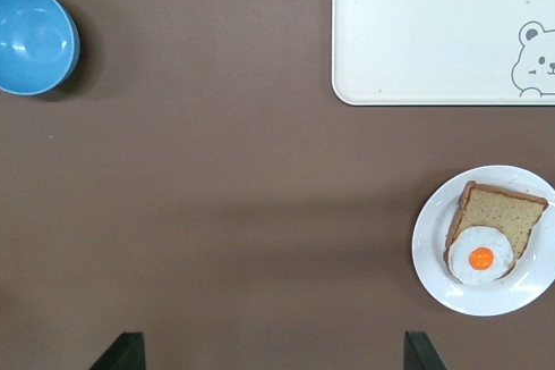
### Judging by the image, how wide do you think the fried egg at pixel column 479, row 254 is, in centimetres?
~9.0 centimetres.

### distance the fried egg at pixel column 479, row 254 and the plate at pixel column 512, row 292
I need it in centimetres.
~8.5 centimetres.

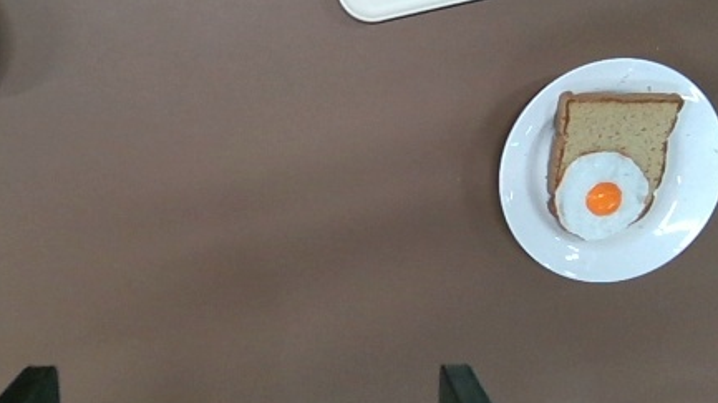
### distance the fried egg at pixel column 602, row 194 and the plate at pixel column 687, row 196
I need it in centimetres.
~8.9 centimetres.

